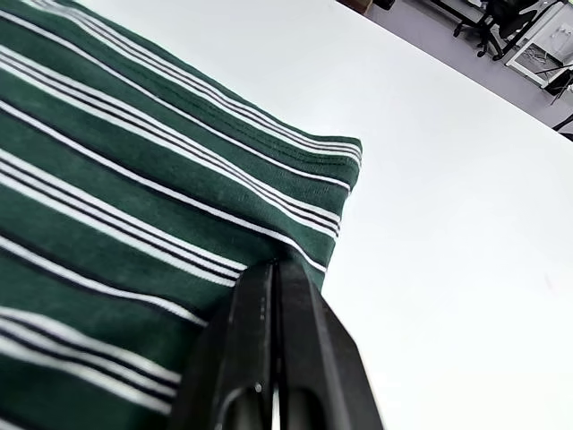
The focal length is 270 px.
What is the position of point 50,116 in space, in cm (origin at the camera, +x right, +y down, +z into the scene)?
(-8.4, -4.1, 9.7)

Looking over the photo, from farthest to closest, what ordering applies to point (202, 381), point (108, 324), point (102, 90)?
1. point (102, 90)
2. point (108, 324)
3. point (202, 381)

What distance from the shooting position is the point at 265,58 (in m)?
0.191

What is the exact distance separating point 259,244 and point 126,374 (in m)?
0.054

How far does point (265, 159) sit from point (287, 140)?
0.019 meters

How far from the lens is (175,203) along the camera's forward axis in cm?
9.6

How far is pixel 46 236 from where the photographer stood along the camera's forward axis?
86 mm

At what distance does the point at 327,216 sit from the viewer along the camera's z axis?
122 millimetres

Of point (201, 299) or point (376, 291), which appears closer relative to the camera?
point (201, 299)

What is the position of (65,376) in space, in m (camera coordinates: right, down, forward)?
(-0.061, 0.040, 0.075)

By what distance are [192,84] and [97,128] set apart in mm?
56

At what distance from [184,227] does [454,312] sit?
136 millimetres

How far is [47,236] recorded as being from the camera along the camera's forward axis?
0.086 metres

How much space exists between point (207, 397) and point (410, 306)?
0.108 meters

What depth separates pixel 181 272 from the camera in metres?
0.088

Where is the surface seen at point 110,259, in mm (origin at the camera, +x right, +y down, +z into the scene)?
(-56, 9, 87)

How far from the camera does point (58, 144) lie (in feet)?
0.311

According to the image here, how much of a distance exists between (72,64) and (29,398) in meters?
0.122

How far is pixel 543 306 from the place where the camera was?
16.5cm

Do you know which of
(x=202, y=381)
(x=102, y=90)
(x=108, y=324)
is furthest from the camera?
(x=102, y=90)

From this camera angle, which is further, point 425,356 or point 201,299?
point 425,356

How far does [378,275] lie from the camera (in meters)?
0.131

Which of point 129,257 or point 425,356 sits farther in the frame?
point 425,356
